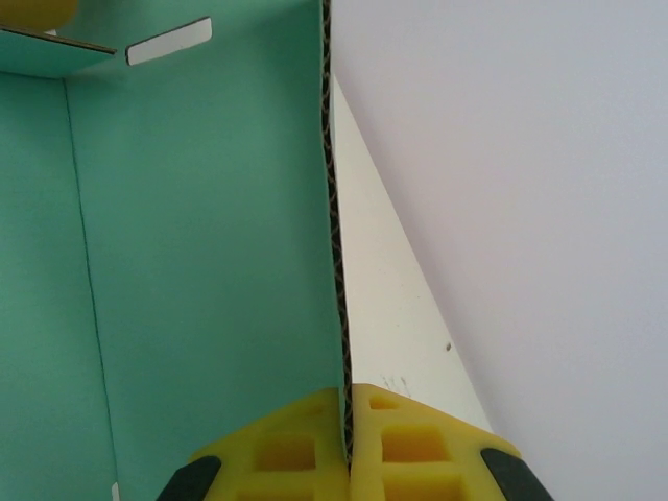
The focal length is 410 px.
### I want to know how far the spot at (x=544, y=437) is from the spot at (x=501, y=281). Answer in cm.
18.1 centimeters.

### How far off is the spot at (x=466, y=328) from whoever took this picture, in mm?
450 millimeters.

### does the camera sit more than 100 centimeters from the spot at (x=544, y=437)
No.

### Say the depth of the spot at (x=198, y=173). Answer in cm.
11.8 centimeters.

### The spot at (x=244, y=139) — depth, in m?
0.111 meters.

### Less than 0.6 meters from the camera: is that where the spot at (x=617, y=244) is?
Yes.

